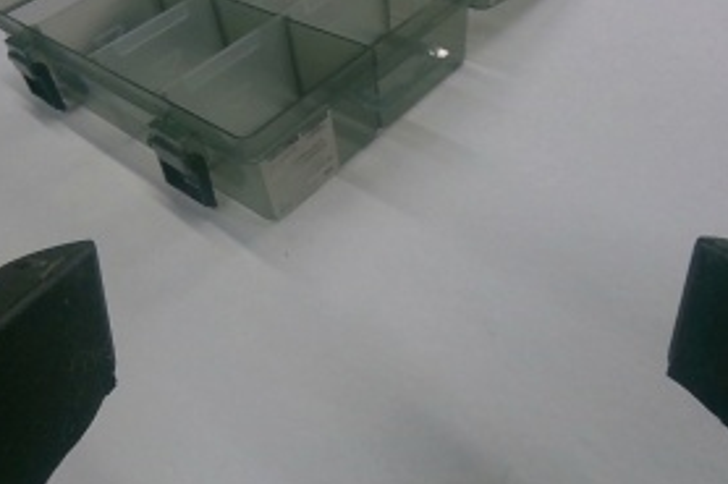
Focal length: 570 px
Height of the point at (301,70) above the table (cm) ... 1.8
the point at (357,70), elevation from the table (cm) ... 3.8
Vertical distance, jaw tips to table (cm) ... 6.1
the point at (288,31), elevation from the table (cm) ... 3.5
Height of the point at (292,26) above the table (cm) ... 3.8
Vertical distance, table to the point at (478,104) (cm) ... 0.0
